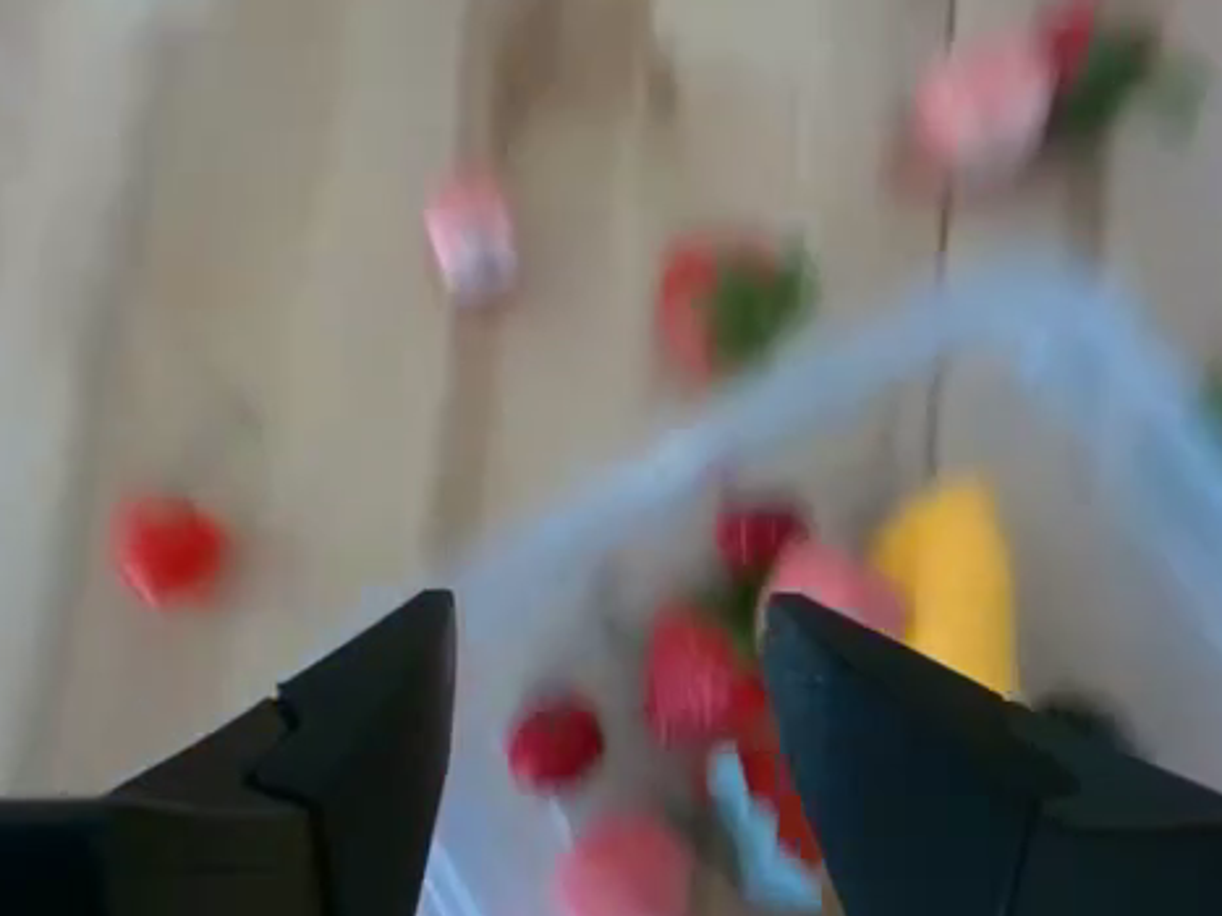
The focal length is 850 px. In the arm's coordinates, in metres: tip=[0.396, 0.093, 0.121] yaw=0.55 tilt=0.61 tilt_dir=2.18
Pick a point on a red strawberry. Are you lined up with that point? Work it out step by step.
Red strawberry: pixel (556, 747)
Going straight down, the gripper lands at: (595, 669)
Error right in the picture ≈ -0.011 m
Error up in the picture ≈ -0.019 m
Picture right, in the arm's axes = (cos(yaw), sin(yaw)) = (cos(0.55), sin(0.55)) = (0.853, 0.523)
Picture up, in the arm's axes = (-sin(yaw), cos(yaw)) = (-0.523, 0.853)
Move = error right × picture right + error up × picture up = -0.011 × (0.853, 0.523) + (-0.019) × (-0.523, 0.853) = (0.001, -0.022) m
Target = tip + move = (0.396, 0.093) + (0.001, -0.022) = (0.397, 0.071) m
Length of the move = √(0.001² + (-0.022)²) = 0.022 m
Lined up (within 0.02 m)? 0.022 ≥ 0.02, so no
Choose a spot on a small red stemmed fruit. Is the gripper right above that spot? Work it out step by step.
Small red stemmed fruit: pixel (171, 535)
Going straight down, the gripper lands at: (595, 669)
Error right in the picture ≈ -0.110 m
Error up in the picture ≈ 0.033 m
Picture right, in the arm's axes = (cos(yaw), sin(yaw)) = (cos(0.55), sin(0.55)) = (0.853, 0.523)
Picture up, in the arm's axes = (-sin(yaw), cos(yaw)) = (-0.523, 0.853)
Move = error right × picture right + error up × picture up = -0.110 × (0.853, 0.523) + 0.033 × (-0.523, 0.853) = (-0.111, -0.029) m
Target = tip + move = (0.396, 0.093) + (-0.111, -0.029) = (0.285, 0.064) m
Length of the move = √((-0.111)² + (-0.029)²) = 0.115 m
Lined up (within 0.02 m)? 0.115 ≥ 0.02, so no
